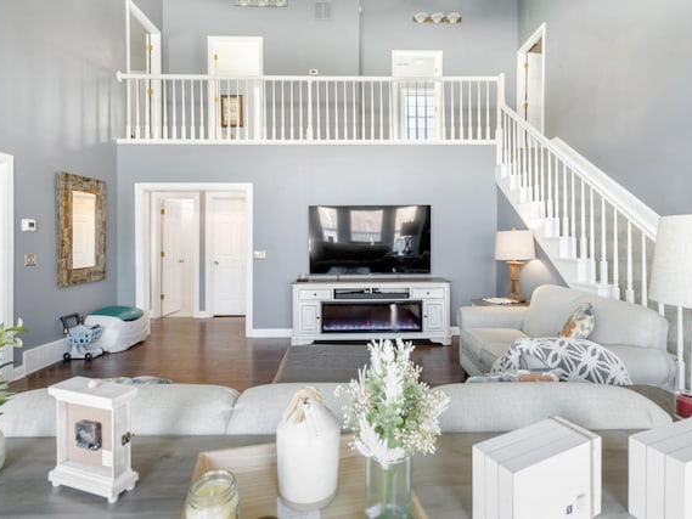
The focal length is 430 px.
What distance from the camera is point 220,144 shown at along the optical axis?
5767mm

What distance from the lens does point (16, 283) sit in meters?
4.02

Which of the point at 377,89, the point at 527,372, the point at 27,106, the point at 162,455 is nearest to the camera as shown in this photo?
the point at 162,455

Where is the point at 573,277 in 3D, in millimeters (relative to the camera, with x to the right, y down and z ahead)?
(2063, 165, 3896)

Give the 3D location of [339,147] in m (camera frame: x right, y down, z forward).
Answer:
(-0.08, -1.49, 5.78)

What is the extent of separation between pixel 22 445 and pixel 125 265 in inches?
201

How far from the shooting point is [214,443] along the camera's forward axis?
46.8 inches

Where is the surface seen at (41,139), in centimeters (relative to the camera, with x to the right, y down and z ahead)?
(-298, -118, 434)

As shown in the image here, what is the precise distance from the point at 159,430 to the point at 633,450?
117 centimetres

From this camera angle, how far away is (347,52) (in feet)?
22.4

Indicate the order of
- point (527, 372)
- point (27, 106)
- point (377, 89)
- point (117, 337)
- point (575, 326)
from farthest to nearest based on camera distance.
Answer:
point (377, 89) → point (117, 337) → point (27, 106) → point (575, 326) → point (527, 372)

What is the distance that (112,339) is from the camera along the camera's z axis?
4.95 meters

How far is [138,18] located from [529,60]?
5868 mm

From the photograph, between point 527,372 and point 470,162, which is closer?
point 527,372

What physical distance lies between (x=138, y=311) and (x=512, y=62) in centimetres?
667

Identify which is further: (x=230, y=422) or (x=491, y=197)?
(x=491, y=197)

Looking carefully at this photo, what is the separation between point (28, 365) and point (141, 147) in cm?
295

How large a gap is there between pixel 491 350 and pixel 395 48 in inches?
220

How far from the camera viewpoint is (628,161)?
4245 millimetres

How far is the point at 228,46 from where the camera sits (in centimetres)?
690

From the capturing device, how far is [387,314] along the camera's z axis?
214 inches

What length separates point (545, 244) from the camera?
4379 mm

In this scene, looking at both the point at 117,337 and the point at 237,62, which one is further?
the point at 237,62
